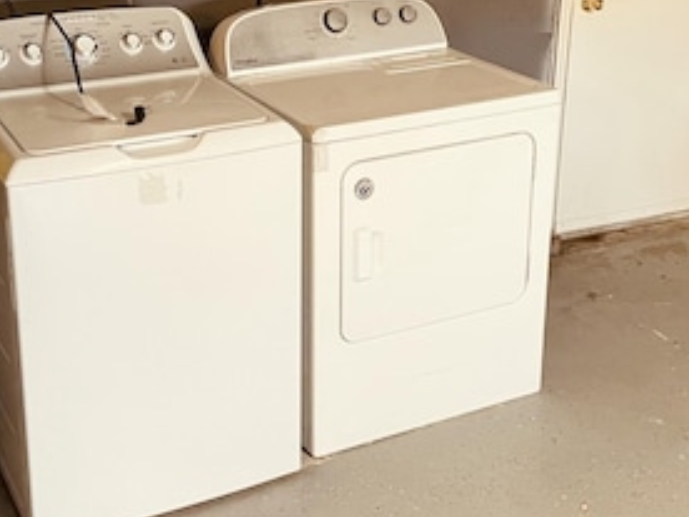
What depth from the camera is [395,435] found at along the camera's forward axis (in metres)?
2.92

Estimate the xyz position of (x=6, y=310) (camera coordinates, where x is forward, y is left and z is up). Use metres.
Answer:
(2.38, 0.68, -0.10)

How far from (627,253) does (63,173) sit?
2251 mm

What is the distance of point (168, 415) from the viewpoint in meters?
2.51

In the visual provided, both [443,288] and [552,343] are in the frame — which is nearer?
[443,288]

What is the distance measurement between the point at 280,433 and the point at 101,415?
437 millimetres

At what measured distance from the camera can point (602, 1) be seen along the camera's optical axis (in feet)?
12.3

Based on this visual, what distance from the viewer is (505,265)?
293 centimetres

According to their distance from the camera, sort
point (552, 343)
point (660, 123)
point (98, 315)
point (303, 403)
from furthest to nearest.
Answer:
point (660, 123)
point (552, 343)
point (303, 403)
point (98, 315)

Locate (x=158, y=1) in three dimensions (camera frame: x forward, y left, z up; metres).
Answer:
(3.05, 0.48, 0.67)

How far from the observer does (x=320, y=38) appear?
302 centimetres

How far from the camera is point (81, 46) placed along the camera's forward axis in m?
2.71

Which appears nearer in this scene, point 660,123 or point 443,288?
point 443,288

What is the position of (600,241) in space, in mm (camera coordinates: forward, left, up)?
(4025, -847, 61)

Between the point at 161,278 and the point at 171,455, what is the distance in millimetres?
411

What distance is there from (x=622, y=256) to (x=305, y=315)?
1.59 meters

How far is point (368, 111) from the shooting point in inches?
104

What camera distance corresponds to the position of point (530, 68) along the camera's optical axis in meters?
3.69

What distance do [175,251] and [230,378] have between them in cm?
34

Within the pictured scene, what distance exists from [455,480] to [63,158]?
1.16 metres

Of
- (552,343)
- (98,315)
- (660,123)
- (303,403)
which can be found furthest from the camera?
(660,123)

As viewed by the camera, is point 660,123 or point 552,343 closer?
point 552,343

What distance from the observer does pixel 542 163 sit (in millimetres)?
2865
